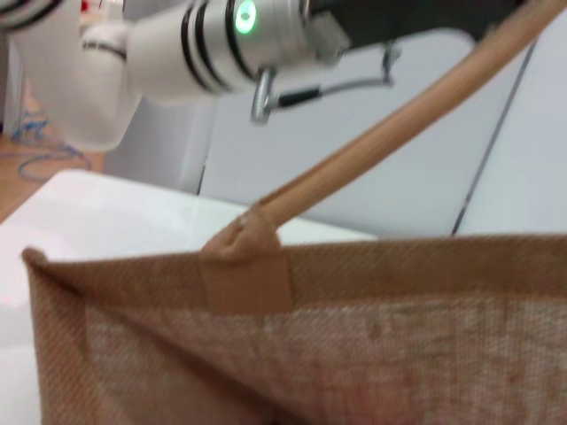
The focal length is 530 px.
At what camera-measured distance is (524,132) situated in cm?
75.9

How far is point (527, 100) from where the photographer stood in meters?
0.77

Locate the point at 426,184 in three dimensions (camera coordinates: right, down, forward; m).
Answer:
(0.219, -0.047, 0.861)

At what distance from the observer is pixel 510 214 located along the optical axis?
0.76 metres

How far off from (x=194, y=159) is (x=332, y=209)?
0.769ft

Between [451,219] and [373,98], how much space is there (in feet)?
0.80

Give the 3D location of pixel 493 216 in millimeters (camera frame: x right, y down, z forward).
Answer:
(303, 4, 803)

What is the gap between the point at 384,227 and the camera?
34.98 inches

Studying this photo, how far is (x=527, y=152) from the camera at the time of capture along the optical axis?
74.7 centimetres

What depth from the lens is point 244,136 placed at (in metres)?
0.82

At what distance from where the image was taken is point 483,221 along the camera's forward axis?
0.83 metres

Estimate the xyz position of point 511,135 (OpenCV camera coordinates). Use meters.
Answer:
(0.324, -0.114, 0.790)

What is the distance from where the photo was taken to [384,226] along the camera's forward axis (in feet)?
2.91

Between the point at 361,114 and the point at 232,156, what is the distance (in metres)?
0.21

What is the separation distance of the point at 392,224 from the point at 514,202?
0.20 m

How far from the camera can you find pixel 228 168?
0.84 m

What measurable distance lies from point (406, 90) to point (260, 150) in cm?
23.5

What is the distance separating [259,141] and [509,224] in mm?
384
